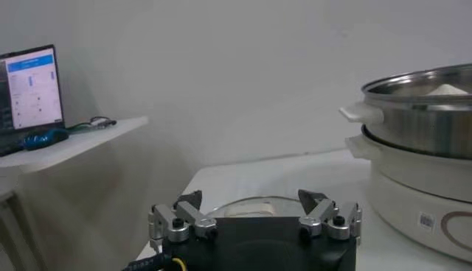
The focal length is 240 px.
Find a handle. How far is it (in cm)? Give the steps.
Position in the image: (359, 112)
Opposite edges: (339, 109), (383, 115)
Apparent size = sqrt((383 - 339)^2 + (115 - 109)^2) = 44 px
Real size ≈ 7.2 cm
Distance = focal length * real size / apparent size = 240 * 7.2 / 44 = 39.3 cm
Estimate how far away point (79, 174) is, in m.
0.88
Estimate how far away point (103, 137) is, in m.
0.51
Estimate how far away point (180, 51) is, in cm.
71.5
